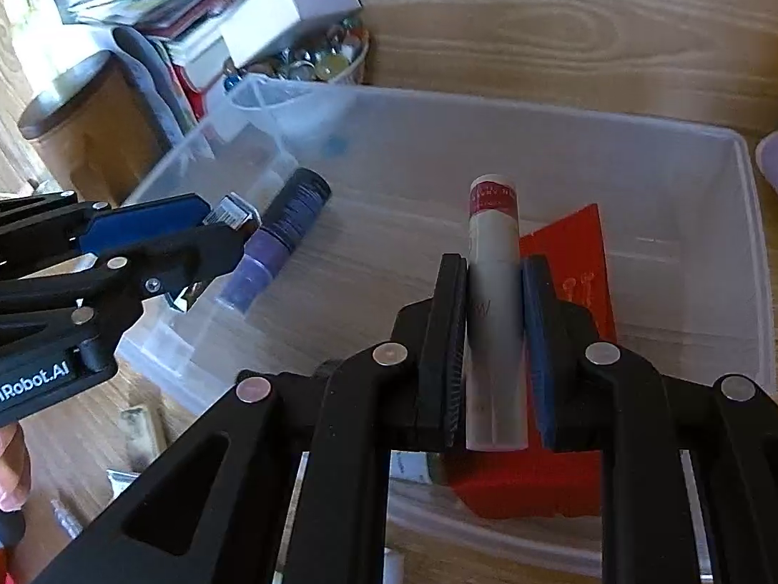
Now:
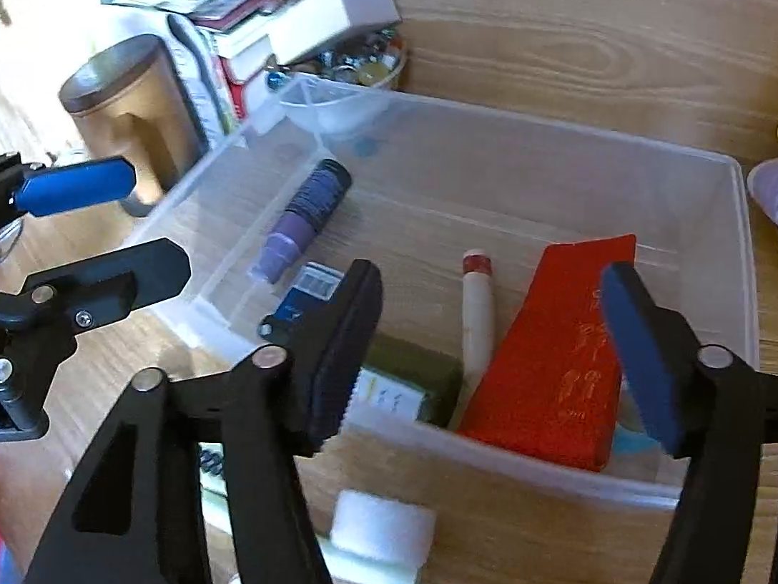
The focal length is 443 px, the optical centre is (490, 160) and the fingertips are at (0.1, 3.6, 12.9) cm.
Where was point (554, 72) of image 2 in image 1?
[530, 48]
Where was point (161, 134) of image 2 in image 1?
[120, 152]
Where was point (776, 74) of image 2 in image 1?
out of view
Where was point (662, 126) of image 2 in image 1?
[654, 99]
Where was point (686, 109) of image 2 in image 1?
[680, 78]
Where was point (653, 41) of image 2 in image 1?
[636, 4]
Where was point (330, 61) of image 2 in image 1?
[288, 58]
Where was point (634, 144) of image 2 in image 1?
[624, 123]
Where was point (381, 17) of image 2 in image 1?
[338, 6]
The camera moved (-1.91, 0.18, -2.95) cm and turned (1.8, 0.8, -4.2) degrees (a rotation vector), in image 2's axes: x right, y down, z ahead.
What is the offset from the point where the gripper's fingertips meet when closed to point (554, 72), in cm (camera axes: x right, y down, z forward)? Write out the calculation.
Match in image 1: (530, 48)
Lens distortion: small
Without the rotation = (530, 48) rotated by (-1.8, -0.8, 4.2) degrees = (531, 66)
Shift in x = 531 - 554 = -23 px
Pixels from centre = 531 - 490 = 41 px
Depth = (focal length × move right - pixels from centre × move ahead) / shift = (443 × (-1.91) - 41 × (-2.95)) / (-23) = (-846.13 - (-120.95)) / (-23) = -725.18 / (-23) = 31.5 cm
Right of the camera ≈ 4.7 cm
Down from the camera ≈ -6.4 cm
Offset = (right, down, depth) - fingertips = (4.7, -6.4, 31.5) - (0.1, 3.6, 12.9) = (4.6, -10.0, 18.6) cm
Between the fingers? no
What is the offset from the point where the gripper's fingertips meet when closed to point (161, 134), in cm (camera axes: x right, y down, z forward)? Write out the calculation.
Match in image 1: (120, 152)
Lens distortion: too large to triangulate
Estimated depth ≈ 24.0 cm
Right of the camera ≈ -22.4 cm
Down from the camera ≈ -1.8 cm
Offset = (right, down, depth) - fingertips = (-22.4, -1.8, 24.0) - (0.1, 3.6, 12.9) = (-22.5, -5.4, 11.1) cm
Between the fingers? no
